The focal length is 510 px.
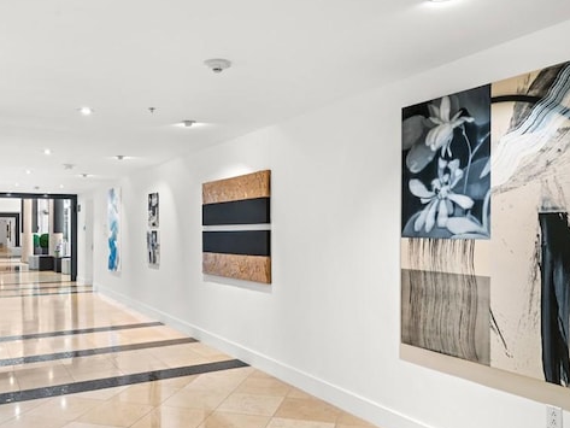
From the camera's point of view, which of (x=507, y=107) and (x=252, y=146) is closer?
(x=507, y=107)

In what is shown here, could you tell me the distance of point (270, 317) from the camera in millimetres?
5193

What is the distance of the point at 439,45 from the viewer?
122 inches

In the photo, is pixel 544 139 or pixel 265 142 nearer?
pixel 544 139

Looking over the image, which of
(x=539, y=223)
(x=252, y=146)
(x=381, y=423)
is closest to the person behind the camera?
(x=539, y=223)

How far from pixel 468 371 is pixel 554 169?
4.29 ft

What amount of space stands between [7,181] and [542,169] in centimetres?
1039

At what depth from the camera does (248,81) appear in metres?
3.75

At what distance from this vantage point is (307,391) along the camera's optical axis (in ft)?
15.0

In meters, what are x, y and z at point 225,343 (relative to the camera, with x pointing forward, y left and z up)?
(5.92, 0.69, -1.51)

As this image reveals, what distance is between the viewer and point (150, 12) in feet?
8.26

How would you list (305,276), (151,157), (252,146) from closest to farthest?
(305,276)
(252,146)
(151,157)

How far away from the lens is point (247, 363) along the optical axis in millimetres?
5502

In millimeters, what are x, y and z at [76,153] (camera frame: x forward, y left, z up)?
(6951, 2903, 840)

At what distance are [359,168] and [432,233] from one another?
0.92 m

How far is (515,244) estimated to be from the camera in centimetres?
293

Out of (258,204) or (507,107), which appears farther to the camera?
(258,204)

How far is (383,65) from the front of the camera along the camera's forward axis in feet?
11.3

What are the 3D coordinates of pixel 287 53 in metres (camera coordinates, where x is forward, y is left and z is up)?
(3.18, -0.01, 0.98)

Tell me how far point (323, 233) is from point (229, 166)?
196 cm

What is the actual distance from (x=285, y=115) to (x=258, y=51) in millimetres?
1717

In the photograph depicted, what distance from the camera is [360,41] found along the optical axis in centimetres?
301

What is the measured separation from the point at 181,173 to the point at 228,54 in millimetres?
4221
